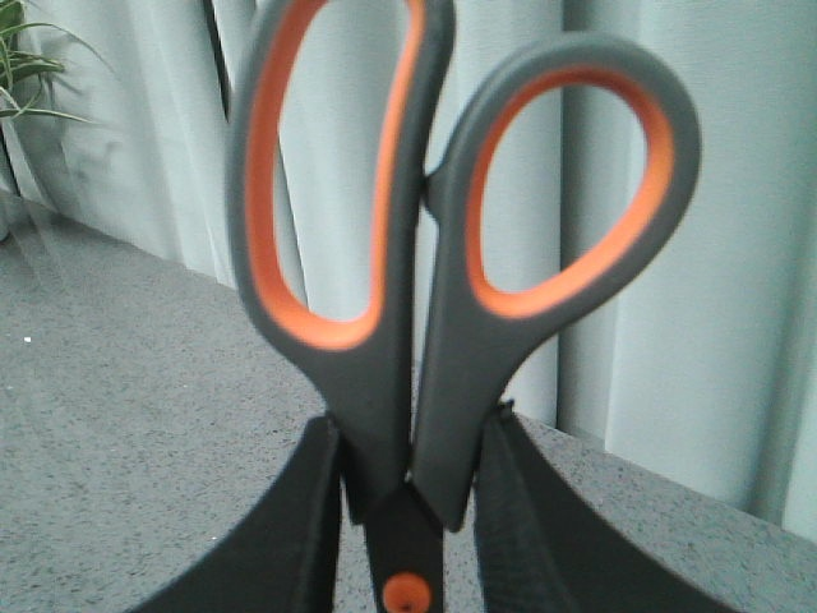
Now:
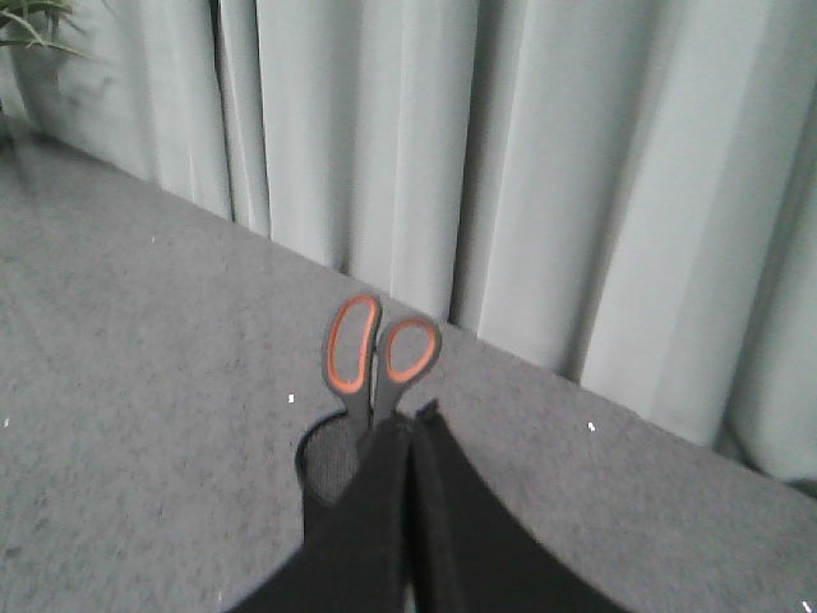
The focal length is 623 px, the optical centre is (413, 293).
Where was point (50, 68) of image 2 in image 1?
[53, 139]
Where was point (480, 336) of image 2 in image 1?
[610, 453]
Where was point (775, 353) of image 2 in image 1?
out of view
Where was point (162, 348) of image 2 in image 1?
[156, 504]
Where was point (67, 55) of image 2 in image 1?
[65, 122]
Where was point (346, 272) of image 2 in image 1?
hidden
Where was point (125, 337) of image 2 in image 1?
[108, 491]
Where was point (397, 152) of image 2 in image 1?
hidden
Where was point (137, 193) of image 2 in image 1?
[153, 276]
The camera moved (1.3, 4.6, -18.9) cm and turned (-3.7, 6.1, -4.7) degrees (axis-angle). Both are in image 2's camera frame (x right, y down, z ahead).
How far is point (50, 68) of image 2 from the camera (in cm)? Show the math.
Same point in image 1: (53, 139)
Lens distortion: small
Corrected for the turn = (53, 139) rotated by (3.7, -6.1, 4.7) degrees = (-33, 48)
Shift in x = -33 - 50 = -83 px
Pixels from centre = -33 - 413 = -446 px
Depth = (focal length * move right - pixels from centre * move ahead) / shift = (623 * 1.3 - (-446) * (-18.9)) / (-83) = (809.9 - 8429.4) / (-83) = -7619.5 / (-83) = 91.8 cm
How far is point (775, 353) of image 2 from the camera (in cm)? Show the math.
Same point in image 1: out of view, so can't triangulate
Depth by eye: about 53.2 cm
